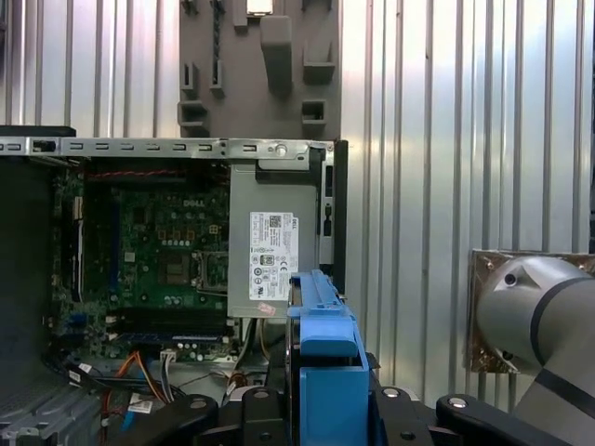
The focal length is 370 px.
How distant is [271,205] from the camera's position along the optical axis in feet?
1.07

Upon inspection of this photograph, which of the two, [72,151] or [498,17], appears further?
[498,17]

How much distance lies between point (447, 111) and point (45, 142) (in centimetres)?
45.6

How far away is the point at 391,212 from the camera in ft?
1.59

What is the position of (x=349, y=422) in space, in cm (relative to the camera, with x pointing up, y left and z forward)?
(-5.9, -1.6, 11.2)

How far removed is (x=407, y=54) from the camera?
485 mm

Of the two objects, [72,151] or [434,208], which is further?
[434,208]

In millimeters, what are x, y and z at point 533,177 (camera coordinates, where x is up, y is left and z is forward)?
(68, -313, 482)

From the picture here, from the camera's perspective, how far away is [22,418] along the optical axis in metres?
0.35

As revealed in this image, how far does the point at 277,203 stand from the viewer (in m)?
0.33

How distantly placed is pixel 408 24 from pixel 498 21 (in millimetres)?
120

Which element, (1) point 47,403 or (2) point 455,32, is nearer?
(1) point 47,403

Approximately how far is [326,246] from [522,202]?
1.060 ft

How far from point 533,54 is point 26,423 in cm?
71.9

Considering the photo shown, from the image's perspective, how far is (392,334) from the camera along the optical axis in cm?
48.7

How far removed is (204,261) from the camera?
0.46 metres

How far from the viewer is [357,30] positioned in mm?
485

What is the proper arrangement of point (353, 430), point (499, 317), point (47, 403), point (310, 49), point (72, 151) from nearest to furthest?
point (353, 430) < point (72, 151) < point (47, 403) < point (499, 317) < point (310, 49)

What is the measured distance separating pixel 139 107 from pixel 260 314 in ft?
1.10

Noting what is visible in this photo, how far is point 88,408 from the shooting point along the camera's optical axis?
0.39 meters

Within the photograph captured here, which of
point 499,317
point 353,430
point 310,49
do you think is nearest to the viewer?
point 353,430

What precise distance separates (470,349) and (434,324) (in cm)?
5.6

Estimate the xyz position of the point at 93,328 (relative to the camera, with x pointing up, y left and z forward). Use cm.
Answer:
(-12.8, 25.9, 46.6)
